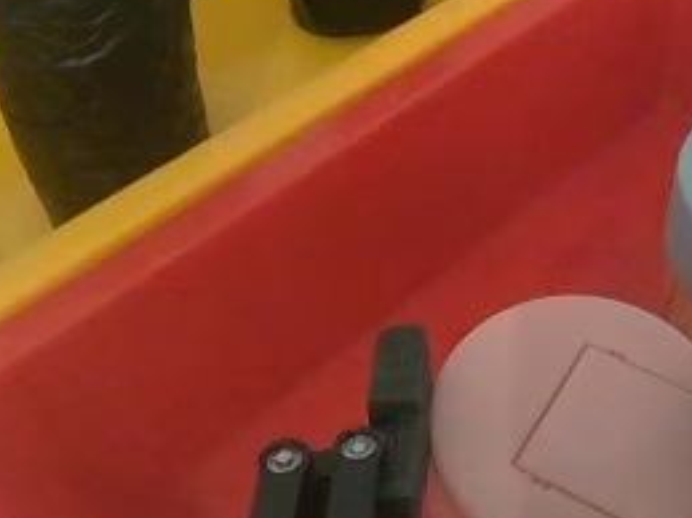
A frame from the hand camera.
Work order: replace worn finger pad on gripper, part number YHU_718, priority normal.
- farther from camera: point 394,308 or the spot at 567,465?
- point 394,308
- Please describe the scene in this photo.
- The view looks down into a red container with a yellow area beyond its wall. A pale pink round object with a thin rectangular outline sits inside, close to a black gripper finger. Dark objects stand in the yellow area, and part of a pale object shows at the right edge.
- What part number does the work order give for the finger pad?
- YHU_718
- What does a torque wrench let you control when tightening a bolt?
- How much torque is applied
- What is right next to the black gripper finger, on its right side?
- A pale pink round object
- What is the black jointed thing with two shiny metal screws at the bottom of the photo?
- A gripper finger
